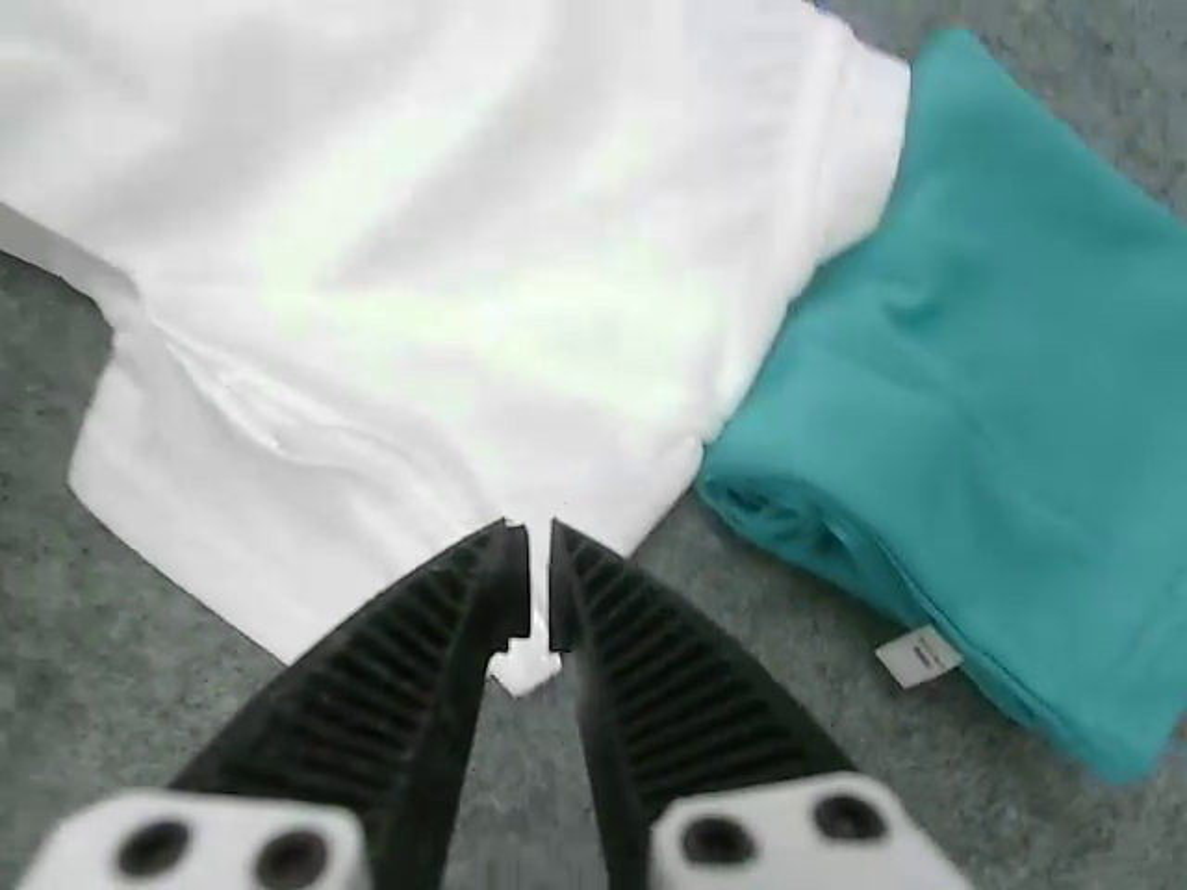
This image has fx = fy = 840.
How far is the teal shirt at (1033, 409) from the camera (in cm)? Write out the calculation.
True size ≈ 14.3 cm
Edge pixels: (898, 621), (1164, 208)
Apparent size = √((1164 − 898)² + (621 − 208)²) = 491 px
Depth = focal length × true size ÷ apparent size = 840 × 14.3 ÷ 491 = 24.5 cm
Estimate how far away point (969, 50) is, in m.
0.233
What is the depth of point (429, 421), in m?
0.216
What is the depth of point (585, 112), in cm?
22.2
